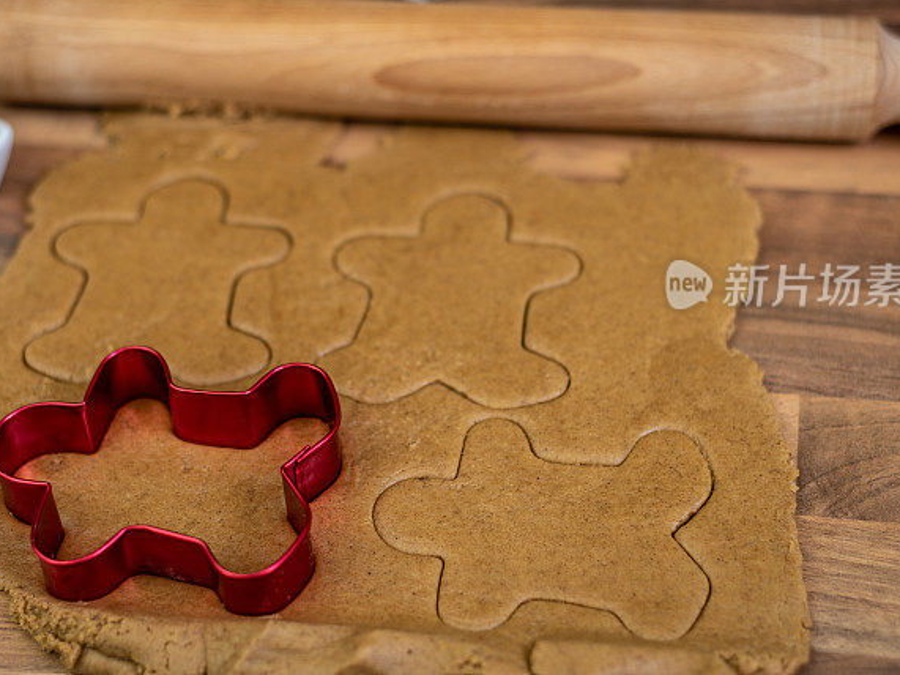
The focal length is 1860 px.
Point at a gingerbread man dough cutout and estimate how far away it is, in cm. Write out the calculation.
Location: (557, 530)
Endpoints: (377, 521), (689, 555)
Span in the image = sqrt((689 - 377)**2 + (555 - 521)**2) = 314 px
Physical span ~ 8.2 cm
Depth = focal length * physical span / span in the image = 1860 * 8.2 / 314 = 48.6 cm
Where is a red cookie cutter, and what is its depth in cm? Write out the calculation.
Location: (188, 426)
Endpoints: (2, 483), (339, 467)
Span in the image = sqrt((339 - 2)**2 + (483 - 467)**2) = 337 px
Physical span ~ 9.1 cm
Depth = focal length * physical span / span in the image = 1860 * 9.1 / 337 = 50.2 cm
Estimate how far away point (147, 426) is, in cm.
51.7
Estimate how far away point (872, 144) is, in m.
0.590
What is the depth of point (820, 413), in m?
0.511
